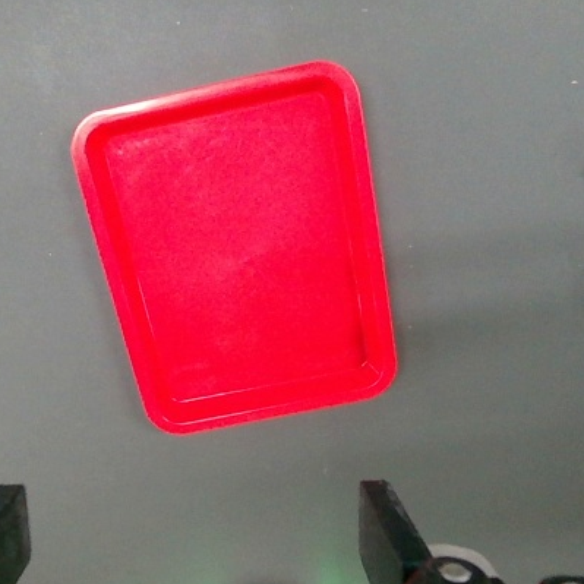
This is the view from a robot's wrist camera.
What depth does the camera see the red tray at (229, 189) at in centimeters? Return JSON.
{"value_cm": 55.0}
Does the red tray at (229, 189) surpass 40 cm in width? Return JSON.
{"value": false}
